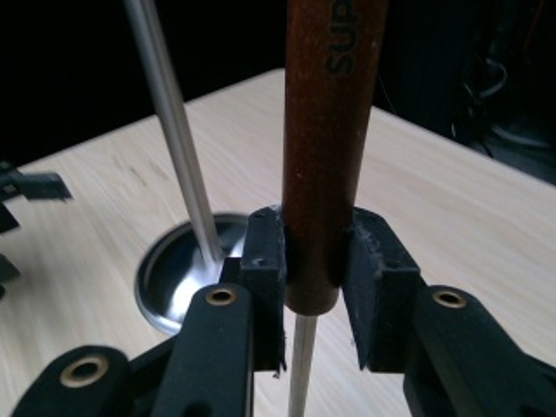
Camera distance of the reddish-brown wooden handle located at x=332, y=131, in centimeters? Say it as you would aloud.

Seven centimetres

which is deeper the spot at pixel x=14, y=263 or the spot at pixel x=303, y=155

The spot at pixel x=14, y=263

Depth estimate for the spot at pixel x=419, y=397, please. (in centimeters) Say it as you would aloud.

Seven centimetres

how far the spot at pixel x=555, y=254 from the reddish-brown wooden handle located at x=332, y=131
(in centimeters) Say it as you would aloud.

Thirty-six centimetres

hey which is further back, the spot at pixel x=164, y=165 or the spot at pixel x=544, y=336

The spot at pixel x=164, y=165

